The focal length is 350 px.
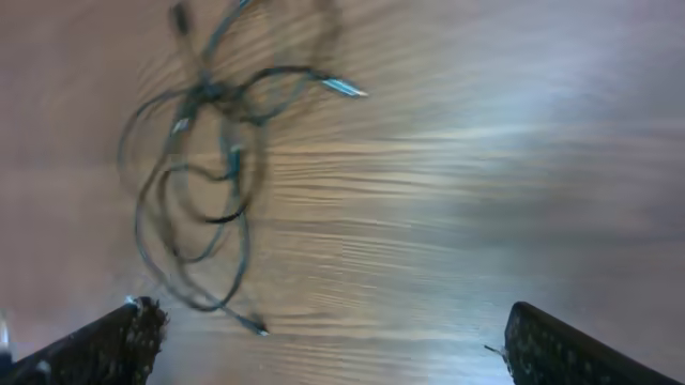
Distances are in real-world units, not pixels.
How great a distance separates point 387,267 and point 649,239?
0.585ft

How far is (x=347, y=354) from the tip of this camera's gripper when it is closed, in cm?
27.0

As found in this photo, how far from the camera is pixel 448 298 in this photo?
28.0cm

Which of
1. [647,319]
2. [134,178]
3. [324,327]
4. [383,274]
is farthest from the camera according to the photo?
[134,178]

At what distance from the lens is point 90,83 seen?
477 millimetres

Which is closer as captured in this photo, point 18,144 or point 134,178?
point 134,178

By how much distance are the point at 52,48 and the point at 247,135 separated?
39.7 cm

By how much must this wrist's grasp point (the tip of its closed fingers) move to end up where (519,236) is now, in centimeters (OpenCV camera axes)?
(13.0, -0.2, 15.4)

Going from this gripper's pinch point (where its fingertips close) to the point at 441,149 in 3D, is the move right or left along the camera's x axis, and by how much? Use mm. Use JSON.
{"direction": "right", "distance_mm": 78}

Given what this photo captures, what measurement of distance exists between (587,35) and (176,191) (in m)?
0.421

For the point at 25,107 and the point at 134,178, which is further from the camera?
the point at 25,107

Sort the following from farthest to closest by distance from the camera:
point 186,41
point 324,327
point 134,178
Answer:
point 134,178 → point 186,41 → point 324,327

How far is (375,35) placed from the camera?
0.279 metres

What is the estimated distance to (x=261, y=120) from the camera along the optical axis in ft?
1.130

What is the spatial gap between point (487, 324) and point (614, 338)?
79 millimetres

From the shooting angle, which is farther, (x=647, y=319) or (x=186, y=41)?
(x=186, y=41)

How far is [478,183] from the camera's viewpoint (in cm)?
25.7

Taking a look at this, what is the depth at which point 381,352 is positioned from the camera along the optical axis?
0.316 meters

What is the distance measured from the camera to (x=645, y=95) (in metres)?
0.206

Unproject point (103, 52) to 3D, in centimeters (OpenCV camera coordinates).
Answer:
(-31.1, -18.2, 45.3)

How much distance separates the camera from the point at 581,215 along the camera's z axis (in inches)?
9.02

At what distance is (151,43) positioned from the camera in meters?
0.406

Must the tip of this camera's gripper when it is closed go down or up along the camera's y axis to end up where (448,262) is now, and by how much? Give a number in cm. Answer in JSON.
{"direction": "down", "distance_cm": 2.2}

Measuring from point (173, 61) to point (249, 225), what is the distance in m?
0.207

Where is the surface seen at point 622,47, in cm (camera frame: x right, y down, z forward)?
(17.1, -8.6, 20.8)

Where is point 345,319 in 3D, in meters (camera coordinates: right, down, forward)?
(0.005, 0.123, 0.330)

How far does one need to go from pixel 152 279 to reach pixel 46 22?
41.1cm
